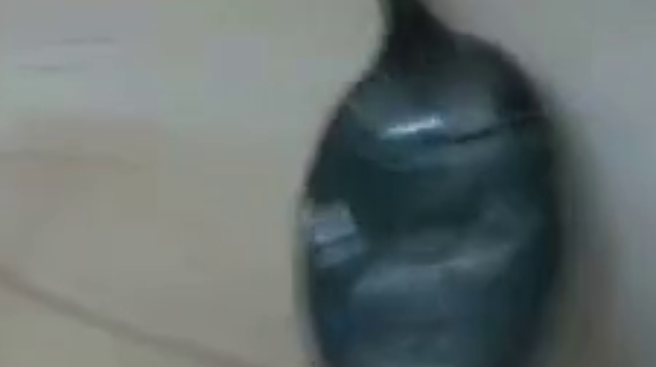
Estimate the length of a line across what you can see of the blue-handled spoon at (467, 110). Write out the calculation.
Physical span ≈ 2.6 cm
Endpoints: (333, 110), (549, 110)
Span in the image = 549 - 333 = 216 px
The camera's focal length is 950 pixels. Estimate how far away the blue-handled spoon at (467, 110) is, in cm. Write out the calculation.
Distance from the camera = focal length * physical span / span in the image = 950 * 2.6 / 216 = 11.4 cm
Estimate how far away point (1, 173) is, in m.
0.16
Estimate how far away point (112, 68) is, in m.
0.15
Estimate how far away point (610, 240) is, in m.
0.11
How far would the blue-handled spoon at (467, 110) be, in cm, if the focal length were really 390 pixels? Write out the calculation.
Distance from the camera = focal length * physical span / span in the image = 390 * 2.6 / 216 = 4.7 cm
